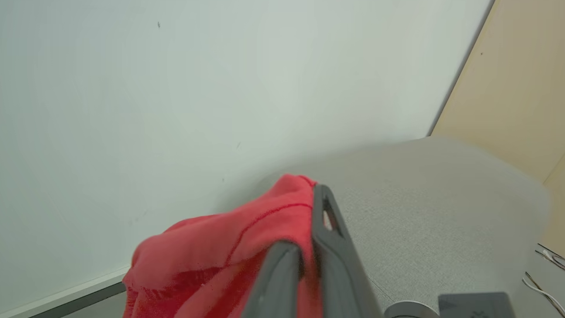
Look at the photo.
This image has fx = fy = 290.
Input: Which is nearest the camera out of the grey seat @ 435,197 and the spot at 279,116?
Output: The grey seat @ 435,197
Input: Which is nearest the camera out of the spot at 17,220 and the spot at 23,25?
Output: The spot at 23,25
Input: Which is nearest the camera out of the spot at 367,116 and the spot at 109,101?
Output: The spot at 109,101
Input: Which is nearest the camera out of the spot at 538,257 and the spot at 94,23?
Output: The spot at 94,23
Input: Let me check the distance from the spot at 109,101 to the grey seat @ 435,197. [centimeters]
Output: ~71.2 cm
